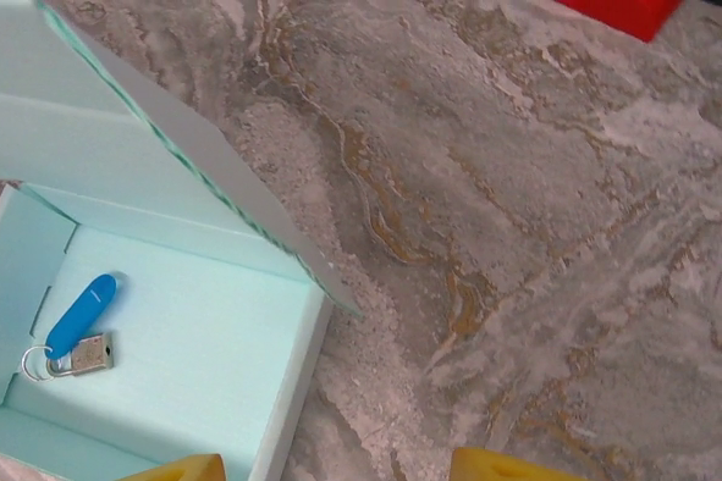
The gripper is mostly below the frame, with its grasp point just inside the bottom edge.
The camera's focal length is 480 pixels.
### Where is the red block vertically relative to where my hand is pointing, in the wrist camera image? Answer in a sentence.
Nudge it 0.092 m up.

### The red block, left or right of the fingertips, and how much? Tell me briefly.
Probably 0.148 m to the right.

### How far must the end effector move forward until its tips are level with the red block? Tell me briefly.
0.188 m along the approach axis.

